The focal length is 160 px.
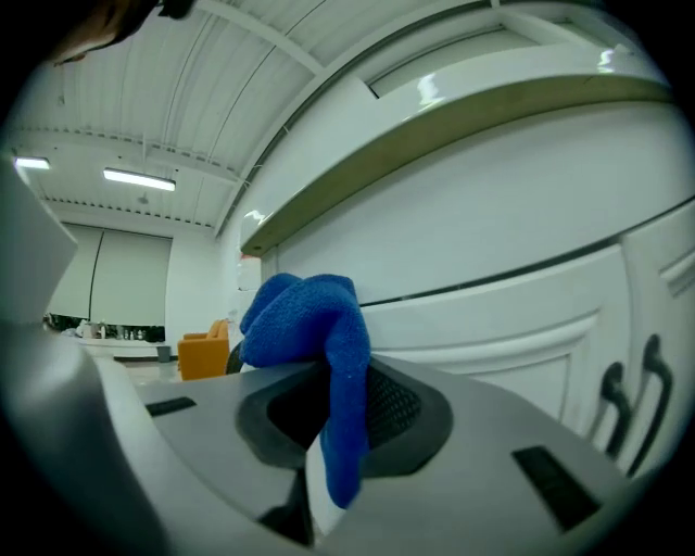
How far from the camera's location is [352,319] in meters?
0.086

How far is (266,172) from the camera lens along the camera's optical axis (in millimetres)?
1843

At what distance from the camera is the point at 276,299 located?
91 mm

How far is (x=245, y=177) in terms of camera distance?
213.3cm

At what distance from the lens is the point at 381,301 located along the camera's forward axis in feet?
0.370

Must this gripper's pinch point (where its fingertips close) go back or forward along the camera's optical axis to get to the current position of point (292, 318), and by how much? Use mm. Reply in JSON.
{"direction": "back", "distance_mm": 23}

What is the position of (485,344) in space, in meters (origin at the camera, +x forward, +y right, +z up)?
(0.071, 0.078, -0.041)

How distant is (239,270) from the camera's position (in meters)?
0.994

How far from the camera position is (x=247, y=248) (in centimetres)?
19.9

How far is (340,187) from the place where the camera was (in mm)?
125

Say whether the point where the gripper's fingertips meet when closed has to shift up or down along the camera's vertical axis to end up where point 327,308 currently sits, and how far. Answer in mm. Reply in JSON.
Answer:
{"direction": "up", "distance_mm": 33}

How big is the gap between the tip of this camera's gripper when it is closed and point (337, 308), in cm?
3.9

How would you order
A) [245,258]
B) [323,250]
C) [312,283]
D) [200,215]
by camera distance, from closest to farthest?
1. [312,283]
2. [323,250]
3. [245,258]
4. [200,215]

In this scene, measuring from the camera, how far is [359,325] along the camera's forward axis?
0.088 meters

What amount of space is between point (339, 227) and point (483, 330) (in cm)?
12.9

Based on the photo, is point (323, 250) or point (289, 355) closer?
point (289, 355)

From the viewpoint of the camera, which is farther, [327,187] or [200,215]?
[200,215]

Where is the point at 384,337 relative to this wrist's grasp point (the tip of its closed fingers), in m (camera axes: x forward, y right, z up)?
(0.001, 0.033, 0.008)

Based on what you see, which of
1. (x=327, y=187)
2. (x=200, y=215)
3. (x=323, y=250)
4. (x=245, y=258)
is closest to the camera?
(x=327, y=187)

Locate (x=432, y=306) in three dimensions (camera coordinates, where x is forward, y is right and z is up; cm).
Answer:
(9.1, 5.1, -2.1)

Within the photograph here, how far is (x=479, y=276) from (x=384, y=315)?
0.211 ft

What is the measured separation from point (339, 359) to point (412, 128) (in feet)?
0.476

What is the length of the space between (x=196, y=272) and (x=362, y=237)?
4326 mm

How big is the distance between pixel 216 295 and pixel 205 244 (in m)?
1.271

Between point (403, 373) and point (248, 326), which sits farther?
point (248, 326)

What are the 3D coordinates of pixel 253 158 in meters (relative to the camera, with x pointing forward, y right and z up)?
(1.837, -1.331, 1.615)

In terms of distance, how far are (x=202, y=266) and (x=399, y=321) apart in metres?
4.413
